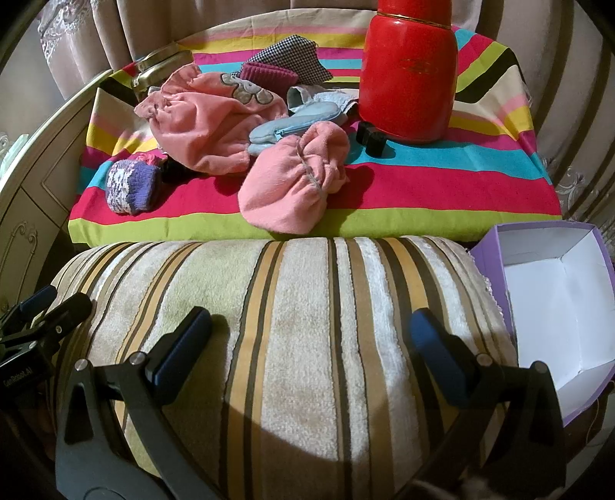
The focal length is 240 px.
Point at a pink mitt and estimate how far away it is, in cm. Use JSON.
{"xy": [296, 184], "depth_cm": 18.1}
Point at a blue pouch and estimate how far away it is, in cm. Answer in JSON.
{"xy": [291, 127], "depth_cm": 20.9}
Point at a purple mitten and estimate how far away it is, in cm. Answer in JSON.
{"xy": [130, 184], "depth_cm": 23.7}
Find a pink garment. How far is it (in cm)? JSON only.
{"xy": [207, 122], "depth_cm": 20.7}
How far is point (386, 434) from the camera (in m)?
0.062
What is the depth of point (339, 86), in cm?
39.5
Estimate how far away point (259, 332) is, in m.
0.099
